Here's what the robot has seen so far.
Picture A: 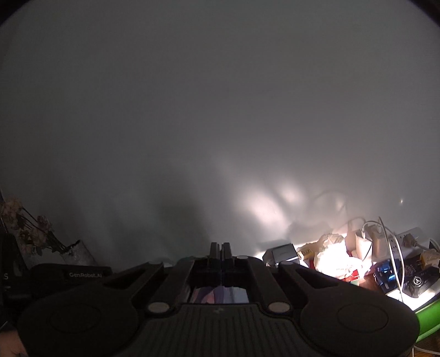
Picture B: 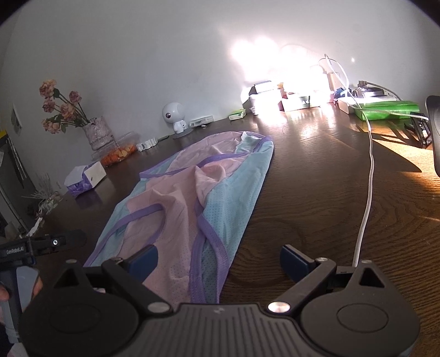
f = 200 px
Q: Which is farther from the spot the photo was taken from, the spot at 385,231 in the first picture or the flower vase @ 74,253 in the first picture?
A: flower vase @ 74,253 in the first picture
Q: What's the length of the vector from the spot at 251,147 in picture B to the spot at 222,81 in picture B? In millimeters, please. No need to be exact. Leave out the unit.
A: 396
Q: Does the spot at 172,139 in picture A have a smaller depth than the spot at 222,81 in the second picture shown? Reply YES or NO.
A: YES
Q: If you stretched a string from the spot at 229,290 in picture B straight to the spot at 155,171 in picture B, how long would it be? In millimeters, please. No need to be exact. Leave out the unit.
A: 362
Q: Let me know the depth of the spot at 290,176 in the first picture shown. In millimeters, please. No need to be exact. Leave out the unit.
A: 386
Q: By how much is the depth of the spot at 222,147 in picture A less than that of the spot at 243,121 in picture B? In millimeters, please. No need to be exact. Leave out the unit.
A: 169
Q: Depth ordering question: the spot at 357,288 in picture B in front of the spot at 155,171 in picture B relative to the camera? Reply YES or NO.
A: YES
